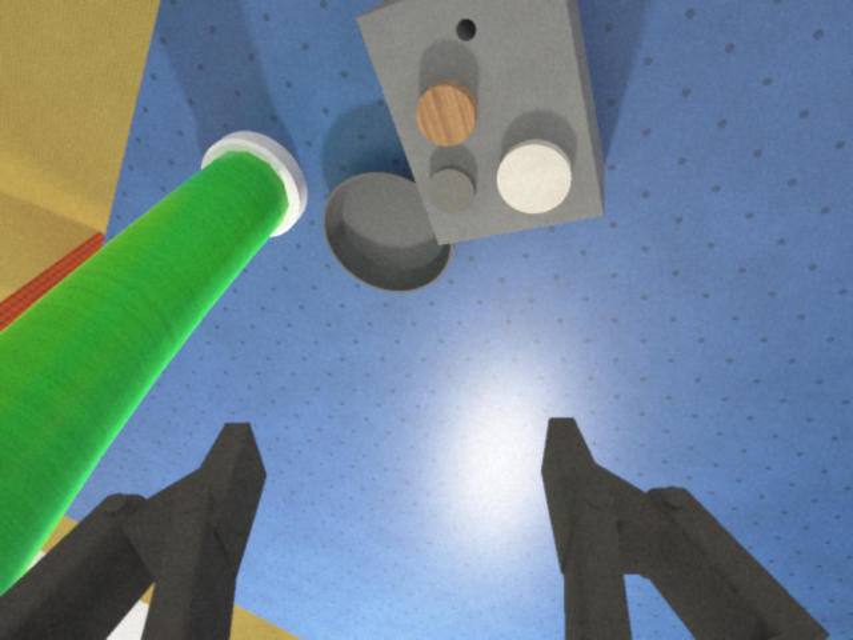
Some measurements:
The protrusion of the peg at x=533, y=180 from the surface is 0.8 centimeters.
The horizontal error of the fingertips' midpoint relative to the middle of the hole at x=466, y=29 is 5.3 centimeters.
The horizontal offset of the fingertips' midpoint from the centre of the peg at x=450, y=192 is 6.5 centimeters.
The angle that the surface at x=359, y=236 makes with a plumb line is 90 degrees.
